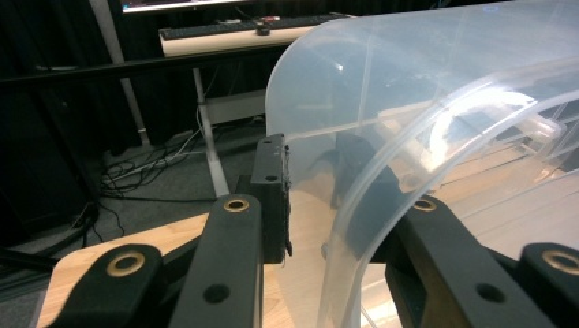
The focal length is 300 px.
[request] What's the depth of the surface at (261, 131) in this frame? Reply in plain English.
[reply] It's roughly 2.15 meters from the lens.
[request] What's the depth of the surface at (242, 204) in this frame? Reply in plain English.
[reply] It's roughly 0.08 meters from the lens.
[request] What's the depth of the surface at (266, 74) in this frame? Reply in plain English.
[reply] It's roughly 2.00 meters from the lens.
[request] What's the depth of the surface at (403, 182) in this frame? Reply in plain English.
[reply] It's roughly 0.07 meters from the lens.
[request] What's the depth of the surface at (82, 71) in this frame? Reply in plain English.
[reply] It's roughly 0.85 meters from the lens.
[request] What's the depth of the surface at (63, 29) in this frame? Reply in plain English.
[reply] It's roughly 1.47 meters from the lens.
